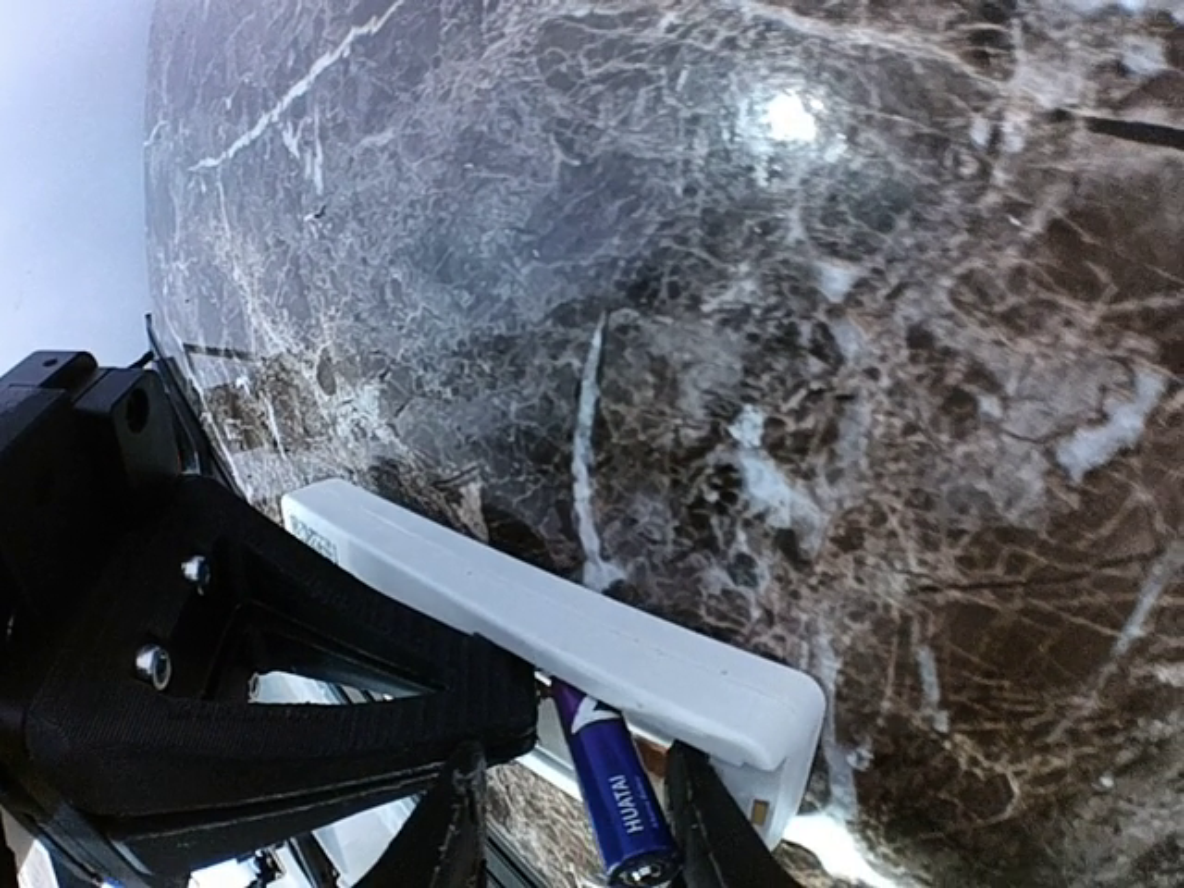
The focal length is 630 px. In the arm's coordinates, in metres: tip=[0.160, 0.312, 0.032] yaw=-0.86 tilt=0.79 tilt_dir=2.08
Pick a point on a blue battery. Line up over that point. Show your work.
Blue battery: pixel (639, 851)
Spot straight below the gripper: (674, 693)
Gap right in the picture ≈ 0.021 m (measured parallel to the ground, though from here the point appears left of the landing spot)
Gap up in the picture ≈ 0.004 m
Picture right, in the arm's axes = (cos(yaw), sin(yaw)) = (cos(-0.86), sin(-0.86)) = (0.652, -0.758)
Picture up, in the arm's axes = (-sin(yaw), cos(yaw)) = (0.758, 0.652)
Move = gap right · picture right + gap up · picture up = 0.021 · (0.652, -0.758) + 0.004 · (0.758, 0.652) = (0.017, -0.013) m
Target = tip + move = (0.160, 0.312) + (0.017, -0.013) = (0.177, 0.299) m
Distance to move = √(0.017² + (-0.013)²) = 0.021 m
Lined up already (within 0.02 m)? 0.021 ≥ 0.02, so no
